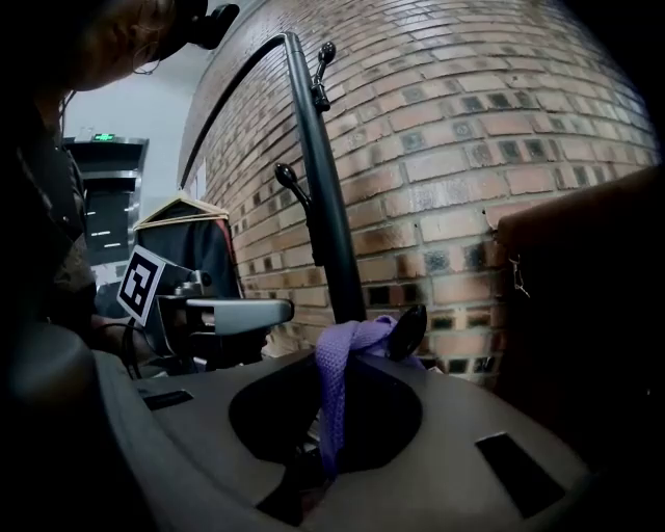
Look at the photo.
**Question:** Please tell me the depth of the black hook near (404, 331) as seen from the camera. Use centimetres. No need to be exact.
**Answer:** 10 cm.

**Question:** How far into the scene is the point at (272, 331), counting from the camera in centimetres? No need to be exact.
**Answer:** 59 cm.

**Question:** Farther one, the point at (348, 125) or the point at (469, 176)?
**Answer:** The point at (348, 125).

**Question:** Give me the range from the camera to the point at (417, 275). Use centimetres. No need to be exact.
**Answer:** 29 cm.

**Question:** Can you tell if the point at (356, 147) is more than 21 cm away from the camera?
**Answer:** Yes.

**Question:** What's the distance from my viewpoint to the point at (391, 218) in centimetres? No need to be exact.
**Answer:** 30 cm.

**Question:** Camera distance of the point at (208, 194) in centimetres? No need to be exact.
**Answer:** 79 cm.

